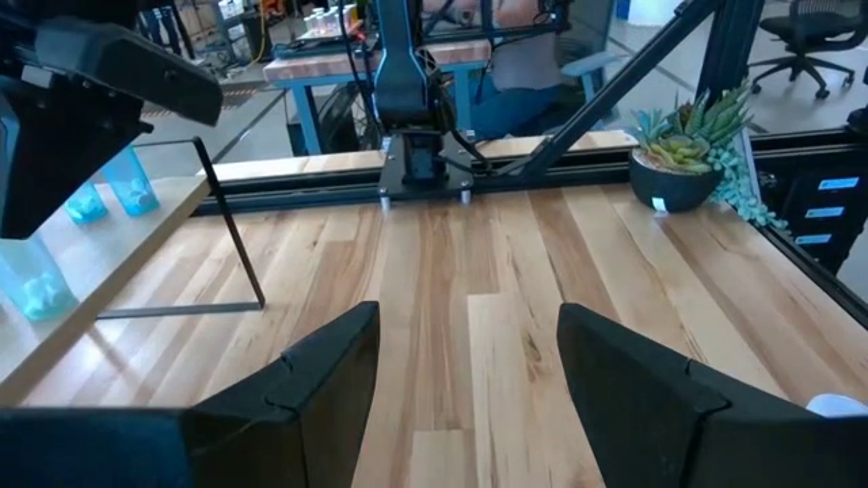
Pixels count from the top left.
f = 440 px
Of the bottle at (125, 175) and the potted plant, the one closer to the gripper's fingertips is the bottle.
